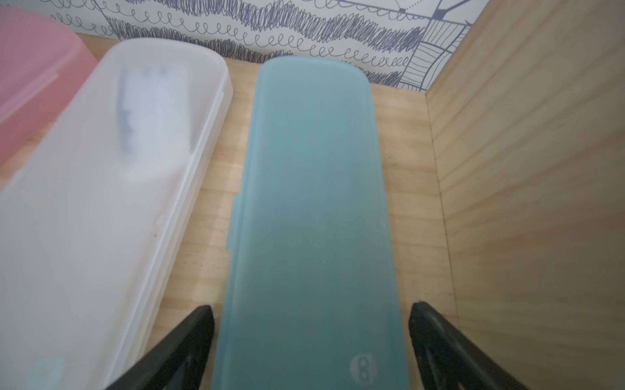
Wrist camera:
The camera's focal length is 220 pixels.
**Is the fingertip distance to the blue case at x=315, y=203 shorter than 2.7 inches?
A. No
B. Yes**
B

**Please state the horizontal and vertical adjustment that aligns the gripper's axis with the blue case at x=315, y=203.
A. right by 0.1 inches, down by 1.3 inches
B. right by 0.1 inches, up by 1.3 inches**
B

